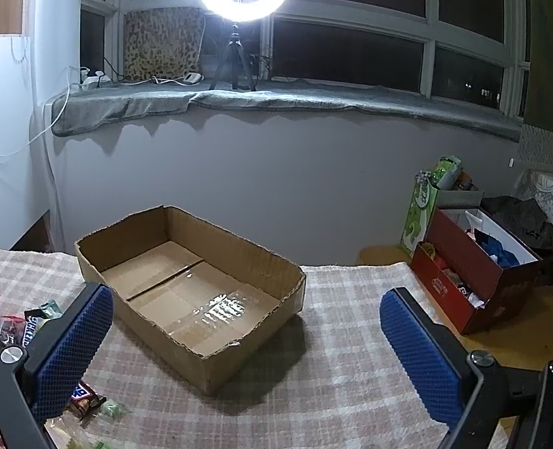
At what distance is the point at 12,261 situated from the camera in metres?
0.385

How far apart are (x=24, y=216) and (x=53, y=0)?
2.110 feet

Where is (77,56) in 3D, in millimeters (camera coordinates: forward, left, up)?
(843, 674, 570)

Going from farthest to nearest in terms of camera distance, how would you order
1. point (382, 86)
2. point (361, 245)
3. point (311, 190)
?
point (382, 86) → point (361, 245) → point (311, 190)

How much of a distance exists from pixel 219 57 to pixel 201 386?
4.262 ft

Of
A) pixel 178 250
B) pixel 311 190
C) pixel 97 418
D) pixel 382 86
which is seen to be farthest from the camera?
pixel 382 86

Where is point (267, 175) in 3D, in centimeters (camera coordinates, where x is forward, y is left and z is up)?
(84.1, 2.4, 12.7)

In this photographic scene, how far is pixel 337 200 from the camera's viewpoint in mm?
904

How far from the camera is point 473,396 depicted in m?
0.059

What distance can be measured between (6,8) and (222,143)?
0.747 metres

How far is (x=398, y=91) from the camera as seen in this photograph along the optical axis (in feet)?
4.790

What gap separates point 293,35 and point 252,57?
0.238 metres

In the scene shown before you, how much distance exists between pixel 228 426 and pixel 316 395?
0.090 metres

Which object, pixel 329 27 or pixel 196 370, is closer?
pixel 196 370

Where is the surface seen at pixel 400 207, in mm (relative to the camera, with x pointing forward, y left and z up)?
(948, -383, 47)

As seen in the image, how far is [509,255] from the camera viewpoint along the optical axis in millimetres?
689

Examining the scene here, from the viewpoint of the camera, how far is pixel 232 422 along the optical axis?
251mm

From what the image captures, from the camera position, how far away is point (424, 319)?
89 mm

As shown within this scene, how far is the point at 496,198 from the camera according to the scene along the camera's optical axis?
35.98 inches

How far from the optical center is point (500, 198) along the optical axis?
35.88 inches

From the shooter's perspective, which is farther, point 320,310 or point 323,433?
point 320,310

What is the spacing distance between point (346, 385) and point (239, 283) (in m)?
0.198

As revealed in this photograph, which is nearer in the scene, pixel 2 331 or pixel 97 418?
pixel 97 418
